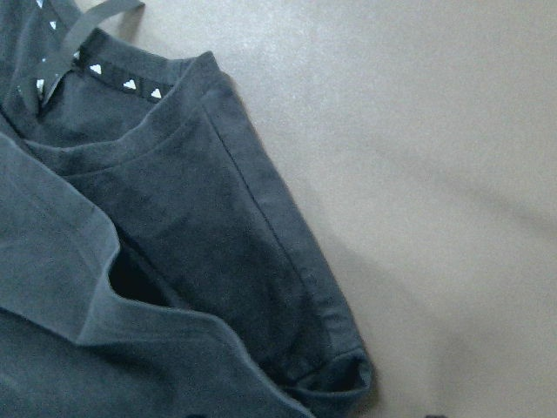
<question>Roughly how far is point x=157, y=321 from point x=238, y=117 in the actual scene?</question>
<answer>distance from point x=157, y=321 to point x=238, y=117 is roughly 9.7 cm</answer>
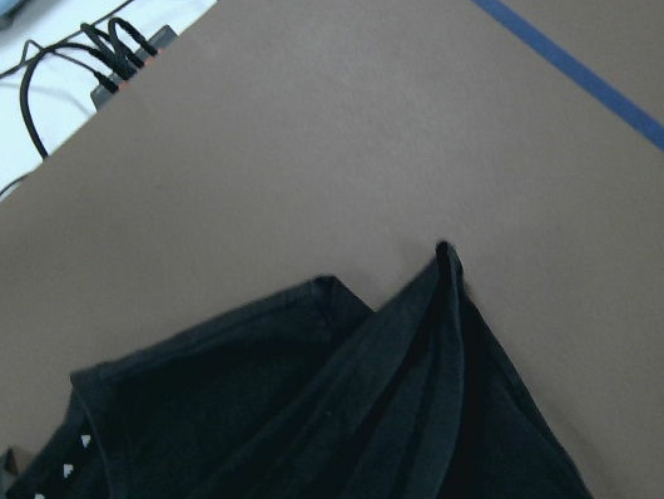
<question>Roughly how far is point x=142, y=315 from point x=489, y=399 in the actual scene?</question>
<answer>distance from point x=142, y=315 to point x=489, y=399 is roughly 19.8 cm</answer>
